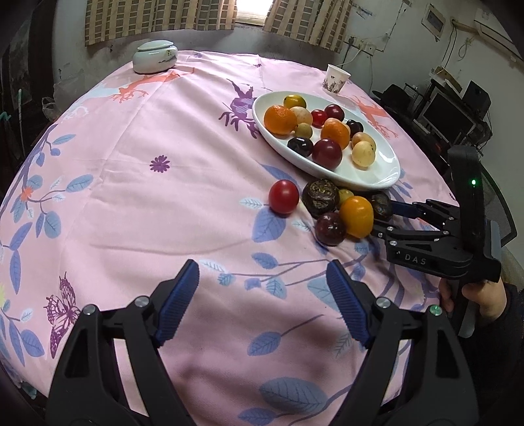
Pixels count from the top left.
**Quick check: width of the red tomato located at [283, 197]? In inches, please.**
Best guess: 1.2 in.

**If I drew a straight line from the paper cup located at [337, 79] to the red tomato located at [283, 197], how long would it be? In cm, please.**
The distance is about 47.8 cm.

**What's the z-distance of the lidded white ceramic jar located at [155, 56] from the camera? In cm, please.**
Looks like 36.4 cm.

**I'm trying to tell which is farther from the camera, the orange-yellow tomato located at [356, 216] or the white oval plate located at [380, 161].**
That's the white oval plate.

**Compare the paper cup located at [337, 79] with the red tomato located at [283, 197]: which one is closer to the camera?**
Closer: the red tomato

